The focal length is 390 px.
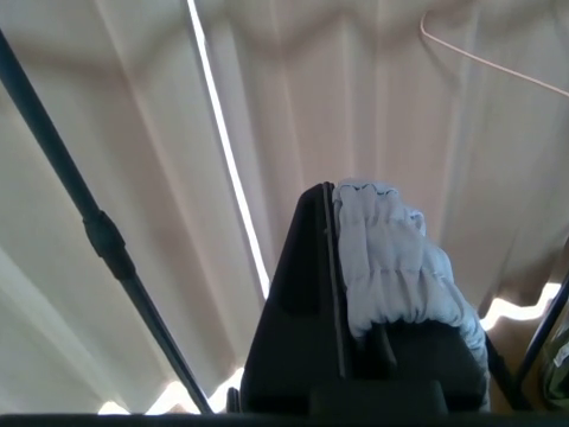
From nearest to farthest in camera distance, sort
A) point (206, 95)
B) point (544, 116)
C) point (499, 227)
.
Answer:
point (206, 95)
point (544, 116)
point (499, 227)

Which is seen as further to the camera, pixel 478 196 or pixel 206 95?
pixel 478 196

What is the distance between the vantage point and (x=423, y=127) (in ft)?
2.226

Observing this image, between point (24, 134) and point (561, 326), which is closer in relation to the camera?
point (24, 134)

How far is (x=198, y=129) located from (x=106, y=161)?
0.154 meters

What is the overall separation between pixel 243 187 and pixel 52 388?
2.492 feet

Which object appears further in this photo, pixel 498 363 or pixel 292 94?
pixel 498 363

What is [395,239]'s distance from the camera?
3.86 inches

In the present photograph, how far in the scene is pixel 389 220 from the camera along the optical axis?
0.104m

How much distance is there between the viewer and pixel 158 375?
108.0cm

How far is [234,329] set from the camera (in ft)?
3.355

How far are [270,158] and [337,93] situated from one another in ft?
0.493

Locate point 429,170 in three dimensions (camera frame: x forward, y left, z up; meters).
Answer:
(0.746, -0.286, 0.084)

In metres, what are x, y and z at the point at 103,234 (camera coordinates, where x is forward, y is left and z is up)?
(0.464, 0.208, -0.024)

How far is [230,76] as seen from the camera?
0.535 metres

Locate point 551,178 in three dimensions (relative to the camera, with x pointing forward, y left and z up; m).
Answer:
(0.825, -0.597, 0.078)

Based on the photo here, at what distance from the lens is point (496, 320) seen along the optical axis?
3.775ft

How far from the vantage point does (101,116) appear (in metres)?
0.582

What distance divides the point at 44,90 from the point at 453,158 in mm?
673

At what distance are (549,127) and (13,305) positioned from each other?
1.093 m

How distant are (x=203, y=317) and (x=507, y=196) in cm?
76.4

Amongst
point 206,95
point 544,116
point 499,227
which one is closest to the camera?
point 206,95

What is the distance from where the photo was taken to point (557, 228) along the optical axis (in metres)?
0.948
